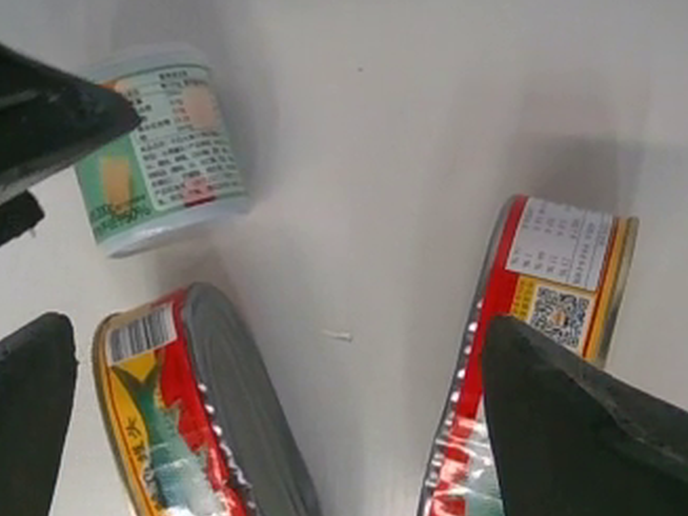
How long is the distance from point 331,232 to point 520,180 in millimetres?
82

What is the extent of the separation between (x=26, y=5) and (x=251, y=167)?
0.143 meters

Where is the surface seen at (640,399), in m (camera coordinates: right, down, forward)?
(0.036, 0.017, 0.105)

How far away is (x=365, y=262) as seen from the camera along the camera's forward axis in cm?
35.3

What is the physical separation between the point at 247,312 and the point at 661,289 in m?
0.171

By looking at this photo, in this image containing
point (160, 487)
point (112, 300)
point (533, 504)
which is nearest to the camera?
point (533, 504)

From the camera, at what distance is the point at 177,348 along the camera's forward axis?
30.7 cm

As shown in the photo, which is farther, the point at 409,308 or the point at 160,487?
the point at 409,308

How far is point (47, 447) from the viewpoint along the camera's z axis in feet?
0.425

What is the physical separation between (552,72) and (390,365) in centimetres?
13.7

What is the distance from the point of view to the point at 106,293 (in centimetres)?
38.3

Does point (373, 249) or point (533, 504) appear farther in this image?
point (373, 249)

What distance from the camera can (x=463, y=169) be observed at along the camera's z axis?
1.122ft

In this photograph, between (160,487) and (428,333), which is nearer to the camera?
(160,487)

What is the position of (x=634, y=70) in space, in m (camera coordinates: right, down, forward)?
(0.112, -0.073, 0.325)

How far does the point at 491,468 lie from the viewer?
0.277 meters

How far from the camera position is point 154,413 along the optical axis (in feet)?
0.995

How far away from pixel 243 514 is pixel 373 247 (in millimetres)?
122

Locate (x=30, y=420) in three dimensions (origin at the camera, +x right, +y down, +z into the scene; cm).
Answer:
(-4.7, 2.4, 12.1)

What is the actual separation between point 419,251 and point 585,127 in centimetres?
8.2

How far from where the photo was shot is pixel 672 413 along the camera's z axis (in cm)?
9.9

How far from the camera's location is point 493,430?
0.465 feet

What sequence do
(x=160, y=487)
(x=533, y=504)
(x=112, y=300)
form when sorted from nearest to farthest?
1. (x=533, y=504)
2. (x=160, y=487)
3. (x=112, y=300)
